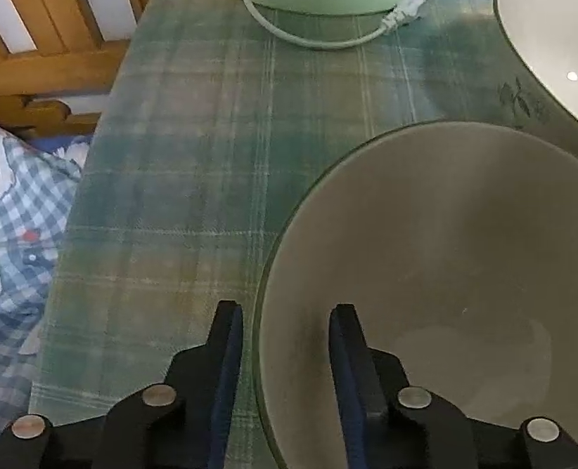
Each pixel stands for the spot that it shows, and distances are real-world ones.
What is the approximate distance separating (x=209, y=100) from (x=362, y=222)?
128 millimetres

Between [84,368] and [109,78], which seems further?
[109,78]

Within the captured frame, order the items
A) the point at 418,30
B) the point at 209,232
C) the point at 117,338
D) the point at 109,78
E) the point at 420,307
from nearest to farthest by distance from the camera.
the point at 420,307 < the point at 117,338 < the point at 209,232 < the point at 418,30 < the point at 109,78

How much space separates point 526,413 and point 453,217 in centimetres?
7.4

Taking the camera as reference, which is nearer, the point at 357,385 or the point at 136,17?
the point at 357,385

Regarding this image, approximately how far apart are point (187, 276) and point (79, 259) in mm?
51

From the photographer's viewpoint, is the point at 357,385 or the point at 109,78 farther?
the point at 109,78

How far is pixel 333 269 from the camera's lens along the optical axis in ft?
0.382

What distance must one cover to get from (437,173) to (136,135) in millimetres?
148

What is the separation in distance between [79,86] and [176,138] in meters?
0.448

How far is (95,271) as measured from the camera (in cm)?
17.3

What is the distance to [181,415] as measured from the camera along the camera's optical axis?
7.3 centimetres

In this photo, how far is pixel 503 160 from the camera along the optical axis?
0.121 meters

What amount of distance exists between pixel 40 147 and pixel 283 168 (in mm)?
575

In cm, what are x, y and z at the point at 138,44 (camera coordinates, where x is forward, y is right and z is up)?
(23.2, -9.1, 11.4)

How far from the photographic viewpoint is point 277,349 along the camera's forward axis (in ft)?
0.305

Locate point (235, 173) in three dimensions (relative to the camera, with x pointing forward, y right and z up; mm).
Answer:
(194, -24, 28)

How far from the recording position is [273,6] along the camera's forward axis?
0.244 meters

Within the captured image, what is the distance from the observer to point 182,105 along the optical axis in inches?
8.31

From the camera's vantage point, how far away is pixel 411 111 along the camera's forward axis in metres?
0.210

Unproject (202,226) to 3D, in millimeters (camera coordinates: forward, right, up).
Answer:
(183, -37, 3)

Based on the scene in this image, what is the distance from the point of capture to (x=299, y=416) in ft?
0.307

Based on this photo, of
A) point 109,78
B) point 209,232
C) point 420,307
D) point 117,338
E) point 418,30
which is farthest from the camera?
point 109,78
